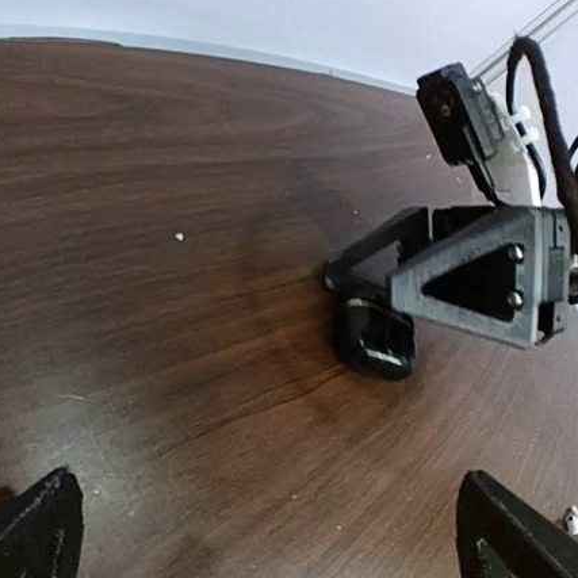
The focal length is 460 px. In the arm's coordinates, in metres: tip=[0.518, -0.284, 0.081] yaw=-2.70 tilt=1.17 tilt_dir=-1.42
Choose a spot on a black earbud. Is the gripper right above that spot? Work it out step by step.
Black earbud: pixel (371, 337)
Spot straight below the gripper: (158, 520)
Offset right in the picture: about 0.096 m
Offset up in the picture: about 0.095 m
Picture right, in the arm's axes = (cos(yaw), sin(yaw)) = (cos(-2.70), sin(-2.70)) = (-0.904, -0.427)
Picture up, in the arm's axes = (-sin(yaw), cos(yaw)) = (0.427, -0.904)
Move = offset right * picture right + offset up * picture up = 0.096 * (-0.904, -0.427) + 0.095 * (0.427, -0.904) = (-0.046, -0.127) m
Goal = tip + move = (0.518, -0.284) + (-0.046, -0.127) = (0.472, -0.411) m
Distance to move = sqrt((-0.046)^2 + (-0.127)^2) = 0.135 m
Lined up (within 0.02 m)? 0.135 >= 0.02, so no
